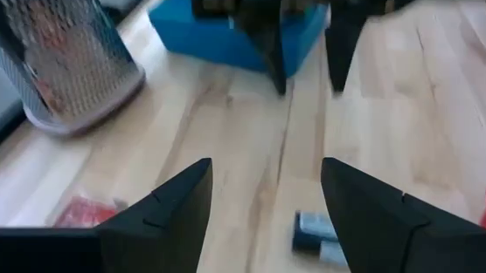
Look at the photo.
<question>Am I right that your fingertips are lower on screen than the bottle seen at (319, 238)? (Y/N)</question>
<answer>N</answer>
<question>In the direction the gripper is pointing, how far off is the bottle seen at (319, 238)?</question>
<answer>7.9 cm</answer>
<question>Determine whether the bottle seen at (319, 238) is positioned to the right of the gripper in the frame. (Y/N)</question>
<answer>Y</answer>
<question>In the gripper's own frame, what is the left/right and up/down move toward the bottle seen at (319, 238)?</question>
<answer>right 4.9 cm / down 10.8 cm</answer>
